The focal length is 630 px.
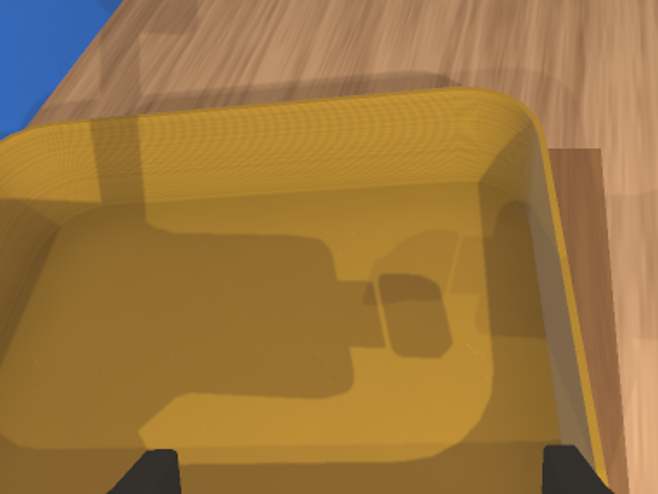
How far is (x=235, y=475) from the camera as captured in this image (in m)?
0.292

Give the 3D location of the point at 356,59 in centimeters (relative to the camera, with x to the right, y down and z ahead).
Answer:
(2.2, -14.0, 46.9)

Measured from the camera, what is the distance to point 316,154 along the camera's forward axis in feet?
1.197

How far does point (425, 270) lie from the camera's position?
0.339m

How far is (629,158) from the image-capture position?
1.186ft

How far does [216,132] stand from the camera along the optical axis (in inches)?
14.09

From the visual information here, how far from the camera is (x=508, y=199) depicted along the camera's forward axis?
0.357 m

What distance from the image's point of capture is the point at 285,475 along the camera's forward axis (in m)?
0.287

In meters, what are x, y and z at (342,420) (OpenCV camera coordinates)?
(0.007, 0.082, 0.297)

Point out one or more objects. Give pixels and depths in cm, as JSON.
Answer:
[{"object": "bin", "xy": [230, 335], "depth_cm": 33.9}]

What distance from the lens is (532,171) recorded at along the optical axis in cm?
31.3
